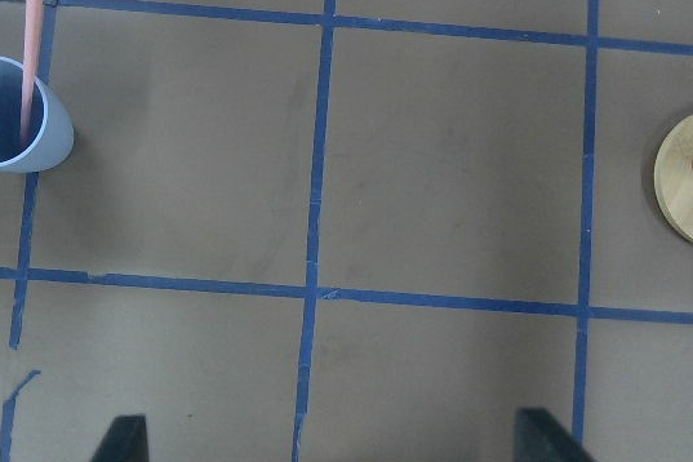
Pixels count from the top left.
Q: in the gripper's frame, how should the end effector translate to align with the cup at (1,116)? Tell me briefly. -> Approximately 24.3 centimetres left and 10.2 centimetres up.
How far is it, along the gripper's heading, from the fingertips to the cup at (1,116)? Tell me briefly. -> Something like 33.9 centimetres.
